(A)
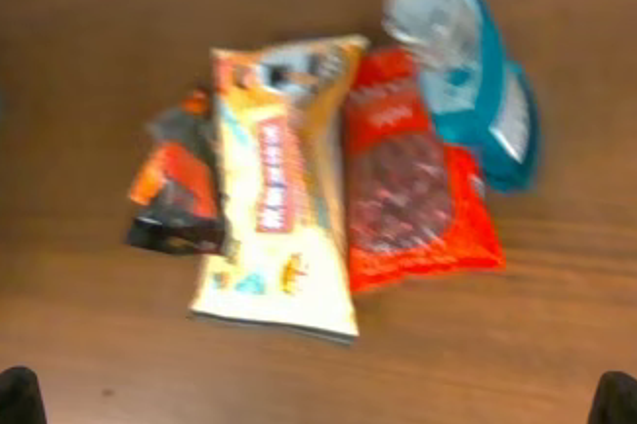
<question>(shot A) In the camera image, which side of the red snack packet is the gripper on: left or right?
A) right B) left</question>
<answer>B</answer>
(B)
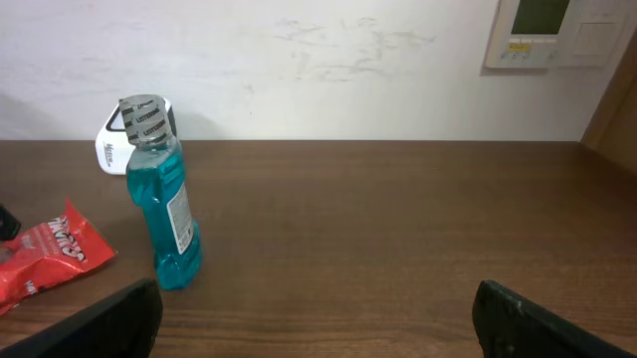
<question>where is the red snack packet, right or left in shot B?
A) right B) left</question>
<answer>B</answer>
